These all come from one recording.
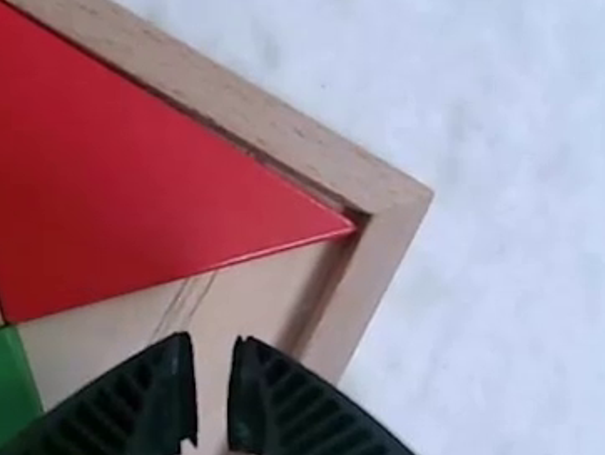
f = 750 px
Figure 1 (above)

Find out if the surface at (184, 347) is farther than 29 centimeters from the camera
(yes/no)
No
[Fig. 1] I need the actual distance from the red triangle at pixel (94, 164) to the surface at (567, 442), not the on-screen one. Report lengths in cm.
11.9
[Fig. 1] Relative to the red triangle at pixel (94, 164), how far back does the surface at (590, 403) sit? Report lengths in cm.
2.9
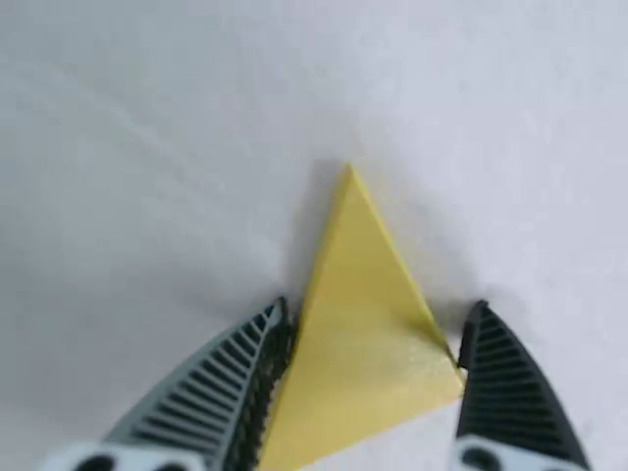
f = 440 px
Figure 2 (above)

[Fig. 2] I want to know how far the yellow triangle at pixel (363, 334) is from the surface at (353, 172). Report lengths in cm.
4.6
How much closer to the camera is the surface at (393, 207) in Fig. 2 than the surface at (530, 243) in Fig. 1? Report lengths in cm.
5.7
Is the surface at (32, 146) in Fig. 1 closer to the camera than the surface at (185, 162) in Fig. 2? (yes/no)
No
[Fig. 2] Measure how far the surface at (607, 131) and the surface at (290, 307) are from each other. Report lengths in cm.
9.1
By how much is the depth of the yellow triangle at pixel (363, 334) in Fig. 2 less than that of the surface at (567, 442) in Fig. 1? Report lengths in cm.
4.9
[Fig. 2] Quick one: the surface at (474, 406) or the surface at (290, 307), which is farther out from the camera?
surface at (290, 307)
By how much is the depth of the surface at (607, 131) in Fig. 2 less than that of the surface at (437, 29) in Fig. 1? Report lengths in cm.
6.3
